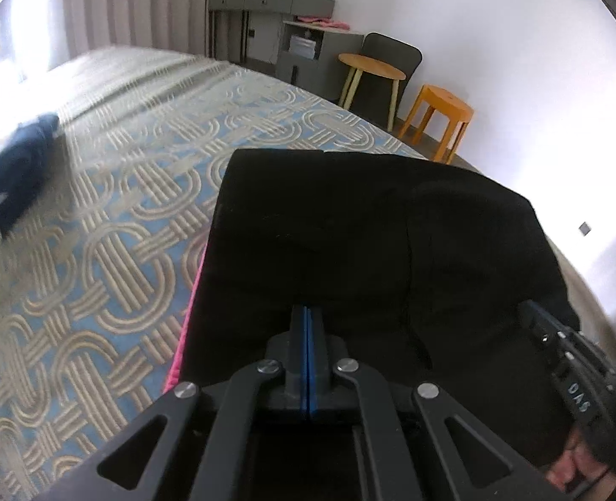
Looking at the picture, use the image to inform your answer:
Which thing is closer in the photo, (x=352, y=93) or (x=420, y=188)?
(x=420, y=188)

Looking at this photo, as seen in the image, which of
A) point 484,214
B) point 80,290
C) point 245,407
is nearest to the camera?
point 245,407

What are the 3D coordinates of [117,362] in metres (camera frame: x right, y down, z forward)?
(-0.111, 0.065, 0.111)

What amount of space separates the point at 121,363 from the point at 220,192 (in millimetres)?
127

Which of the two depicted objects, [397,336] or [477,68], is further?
[477,68]

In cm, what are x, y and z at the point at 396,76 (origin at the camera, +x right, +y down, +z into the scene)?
(49.2, -95.4, 114.7)

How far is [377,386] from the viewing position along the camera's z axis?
0.069 m

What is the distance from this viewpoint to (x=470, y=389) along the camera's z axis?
4.51 inches

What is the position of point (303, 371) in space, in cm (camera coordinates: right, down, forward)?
(-0.1, 4.0, 8.0)

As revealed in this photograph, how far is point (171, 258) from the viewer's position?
15.5 centimetres

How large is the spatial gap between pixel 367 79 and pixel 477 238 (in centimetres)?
155.9

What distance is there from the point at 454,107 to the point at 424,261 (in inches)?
50.50

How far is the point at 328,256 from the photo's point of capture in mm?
154

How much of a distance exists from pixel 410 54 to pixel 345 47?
15.26 inches

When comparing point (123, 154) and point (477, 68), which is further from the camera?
point (477, 68)

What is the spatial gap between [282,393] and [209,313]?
0.212 ft

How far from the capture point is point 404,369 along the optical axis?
4.84 inches

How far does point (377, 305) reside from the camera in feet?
0.470

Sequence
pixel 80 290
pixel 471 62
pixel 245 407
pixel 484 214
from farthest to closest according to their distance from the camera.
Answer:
pixel 471 62
pixel 484 214
pixel 80 290
pixel 245 407

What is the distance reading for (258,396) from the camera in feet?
0.220

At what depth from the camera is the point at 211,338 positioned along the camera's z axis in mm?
113

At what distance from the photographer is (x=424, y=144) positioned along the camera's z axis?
1.487 metres

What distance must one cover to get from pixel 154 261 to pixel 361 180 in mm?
158
